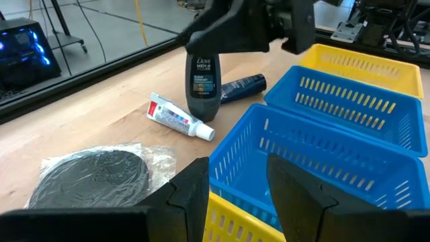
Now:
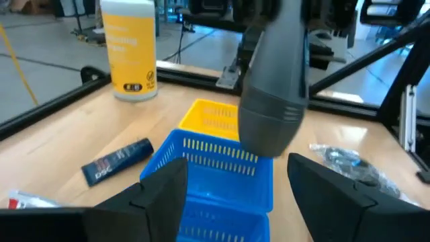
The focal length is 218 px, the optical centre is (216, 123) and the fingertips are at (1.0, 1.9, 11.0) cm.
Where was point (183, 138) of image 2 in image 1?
[301, 76]
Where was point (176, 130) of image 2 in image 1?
[296, 66]
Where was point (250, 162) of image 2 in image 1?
[382, 112]
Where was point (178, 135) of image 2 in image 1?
[298, 72]
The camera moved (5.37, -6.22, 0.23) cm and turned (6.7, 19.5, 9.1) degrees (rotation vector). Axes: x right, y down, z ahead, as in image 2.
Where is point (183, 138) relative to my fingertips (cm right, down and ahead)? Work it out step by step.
In image 1: (301, 76)
Lens distortion: small
With the camera's turn undone = (301, 76) rotated by (-6.7, -19.5, -9.1) degrees = (217, 98)
Parallax in y = 98 - 138 = -40 px
Pixels from centre = 98 - 123 = -25 px
Depth = (focal length × move down - pixels from centre × move ahead) / parallax = (218 × (-6.22) - (-25) × 0.23) / (-40) = (-1355.96 - (-5.75)) / (-40) = -1350.21 / (-40) = 33.8 cm
Right of the camera = (x - centre x) × depth / focal length = (183 - 216) × 33.8 / 218 = -5.1 cm
Down from the camera = (y - centre y) × depth / focal length = (138 - 123) × 33.8 / 218 = 2.3 cm
Offset = (right, down, depth) - fingertips = (-5.1, 2.3, 33.8) - (1.0, 1.9, 11.0) = (-6.1, 0.4, 22.8) cm
Between the fingers? no
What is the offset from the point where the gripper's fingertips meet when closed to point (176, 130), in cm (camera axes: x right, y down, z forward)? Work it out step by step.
In image 1: (296, 66)
Lens distortion: small
With the camera's turn undone = (296, 66) rotated by (-6.7, -19.5, -9.1) degrees = (211, 90)
Parallax in y = 90 - 130 = -40 px
Pixels from centre = 90 - 123 = -33 px
Depth = (focal length × move down - pixels from centre × move ahead) / parallax = (218 × (-6.22) - (-33) × 0.23) / (-40) = (-1355.96 - (-7.59)) / (-40) = -1348.37 / (-40) = 33.7 cm
Right of the camera = (x - centre x) × depth / focal length = (176 - 216) × 33.7 / 218 = -6.2 cm
Down from the camera = (y - centre y) × depth / focal length = (130 - 123) × 33.7 / 218 = 1.1 cm
Offset = (right, down, depth) - fingertips = (-6.2, 1.1, 33.7) - (1.0, 1.9, 11.0) = (-7.2, -0.8, 22.7) cm
Between the fingers? no
